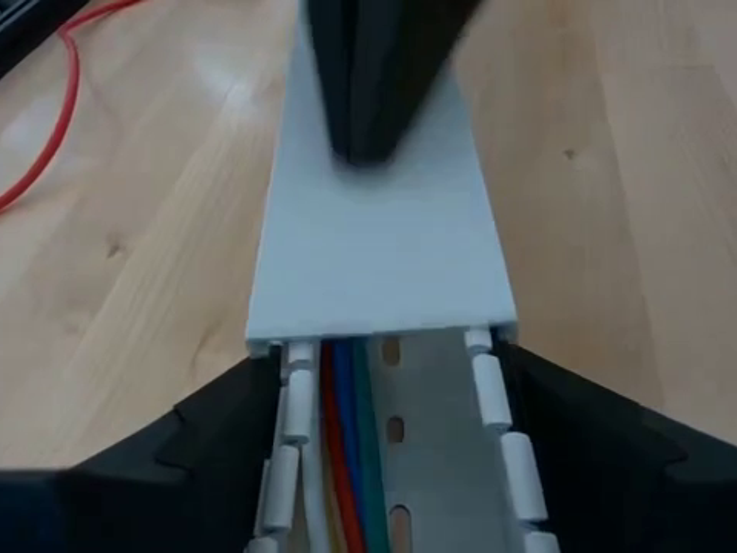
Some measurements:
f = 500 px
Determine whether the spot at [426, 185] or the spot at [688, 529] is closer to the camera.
spot at [688, 529]
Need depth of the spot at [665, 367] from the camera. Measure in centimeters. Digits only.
13.0
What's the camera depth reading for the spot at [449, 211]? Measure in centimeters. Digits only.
10.9
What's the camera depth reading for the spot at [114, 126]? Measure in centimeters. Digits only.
24.6
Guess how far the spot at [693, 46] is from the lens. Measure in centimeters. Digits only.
21.7
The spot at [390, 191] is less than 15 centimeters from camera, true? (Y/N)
Y
